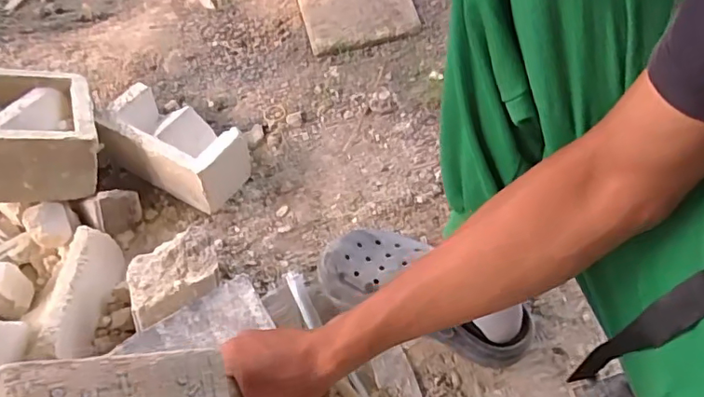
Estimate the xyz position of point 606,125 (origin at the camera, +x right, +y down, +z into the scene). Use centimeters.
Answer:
(16.5, -4.7, 34.6)

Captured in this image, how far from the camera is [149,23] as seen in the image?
1.049 metres

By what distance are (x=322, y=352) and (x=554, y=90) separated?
26.3cm

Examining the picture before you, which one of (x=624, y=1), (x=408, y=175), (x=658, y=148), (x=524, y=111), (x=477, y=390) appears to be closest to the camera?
(x=658, y=148)

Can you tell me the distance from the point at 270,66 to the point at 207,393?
71.1 cm

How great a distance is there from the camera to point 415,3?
3.217 ft

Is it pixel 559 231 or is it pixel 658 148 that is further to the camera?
pixel 559 231

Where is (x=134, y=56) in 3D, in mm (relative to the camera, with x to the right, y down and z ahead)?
(-390, -254, 958)

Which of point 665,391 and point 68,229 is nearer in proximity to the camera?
point 665,391

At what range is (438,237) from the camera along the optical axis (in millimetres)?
747

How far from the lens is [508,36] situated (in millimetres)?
386

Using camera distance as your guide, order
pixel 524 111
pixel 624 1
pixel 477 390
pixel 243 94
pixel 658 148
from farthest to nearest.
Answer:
pixel 243 94
pixel 477 390
pixel 524 111
pixel 624 1
pixel 658 148

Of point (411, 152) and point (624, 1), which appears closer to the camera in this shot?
point (624, 1)

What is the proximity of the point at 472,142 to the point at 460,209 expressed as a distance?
0.110m

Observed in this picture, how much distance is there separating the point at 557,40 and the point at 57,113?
674 millimetres

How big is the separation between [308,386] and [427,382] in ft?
0.887

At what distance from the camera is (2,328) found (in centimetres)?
59.9

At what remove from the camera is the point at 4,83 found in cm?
76.0

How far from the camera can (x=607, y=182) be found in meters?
0.350

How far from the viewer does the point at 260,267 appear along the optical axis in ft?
2.423

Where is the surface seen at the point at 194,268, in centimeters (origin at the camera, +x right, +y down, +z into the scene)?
(-18.9, 8.4, 64.0)

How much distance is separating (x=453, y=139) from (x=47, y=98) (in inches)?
23.62

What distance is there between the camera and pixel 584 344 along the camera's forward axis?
670 millimetres
